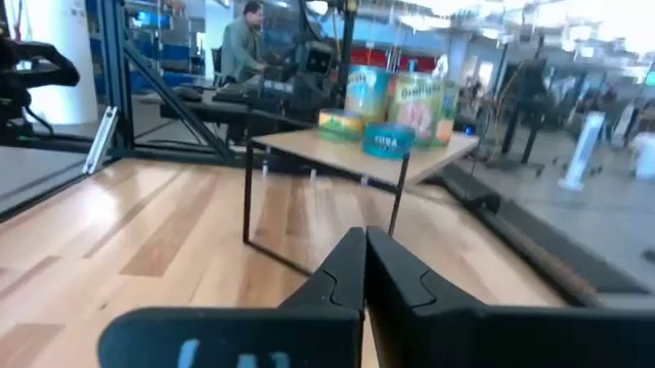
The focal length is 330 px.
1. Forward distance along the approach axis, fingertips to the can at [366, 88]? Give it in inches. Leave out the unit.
16.7
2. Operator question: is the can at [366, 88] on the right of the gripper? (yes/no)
yes
